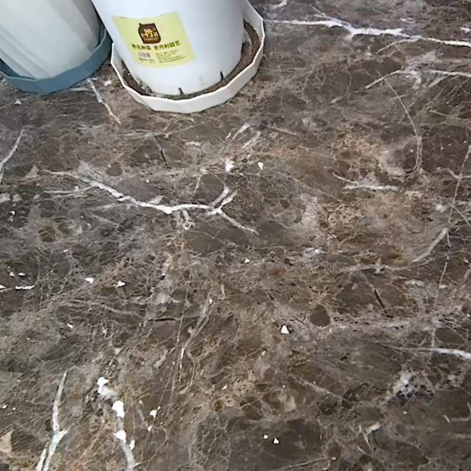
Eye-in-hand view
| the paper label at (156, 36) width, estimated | 5.9 centimeters. |
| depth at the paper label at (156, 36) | 41.1 centimeters. |
